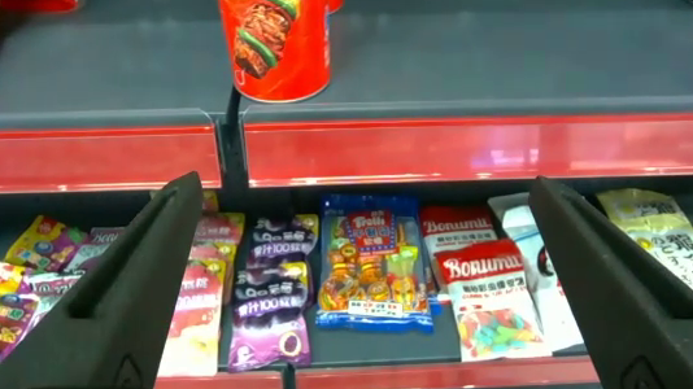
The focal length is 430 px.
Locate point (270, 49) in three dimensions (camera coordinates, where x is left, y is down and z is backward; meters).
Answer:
(0.042, -0.079, -0.234)

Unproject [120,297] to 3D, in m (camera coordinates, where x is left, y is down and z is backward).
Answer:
(0.045, 0.020, -0.082)

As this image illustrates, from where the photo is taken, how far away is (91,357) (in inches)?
2.73

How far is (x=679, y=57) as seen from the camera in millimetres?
311

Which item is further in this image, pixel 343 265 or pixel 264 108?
pixel 343 265

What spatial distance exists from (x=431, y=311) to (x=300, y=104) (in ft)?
1.413

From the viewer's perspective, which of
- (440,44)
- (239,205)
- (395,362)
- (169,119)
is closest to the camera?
(169,119)

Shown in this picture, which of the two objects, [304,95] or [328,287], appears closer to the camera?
[304,95]

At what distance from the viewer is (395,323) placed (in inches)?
22.18

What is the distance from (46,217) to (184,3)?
53.1cm

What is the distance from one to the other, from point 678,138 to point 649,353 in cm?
24.5

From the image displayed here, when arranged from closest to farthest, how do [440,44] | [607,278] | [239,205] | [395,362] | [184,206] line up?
[607,278] < [184,206] < [440,44] < [395,362] < [239,205]

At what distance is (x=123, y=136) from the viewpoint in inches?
9.66

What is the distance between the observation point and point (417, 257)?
0.623m

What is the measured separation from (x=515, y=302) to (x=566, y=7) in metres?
0.384

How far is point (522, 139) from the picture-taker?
0.839 feet

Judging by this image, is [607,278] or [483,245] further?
[483,245]

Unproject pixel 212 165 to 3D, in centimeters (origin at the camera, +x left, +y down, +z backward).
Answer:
(8.0, -1.7, -25.2)

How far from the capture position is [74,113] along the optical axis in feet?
0.815

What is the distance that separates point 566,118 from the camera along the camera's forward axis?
25.5 centimetres

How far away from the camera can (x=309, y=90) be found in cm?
25.8

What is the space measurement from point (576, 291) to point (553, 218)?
21mm

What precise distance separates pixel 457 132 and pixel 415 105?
0.029m
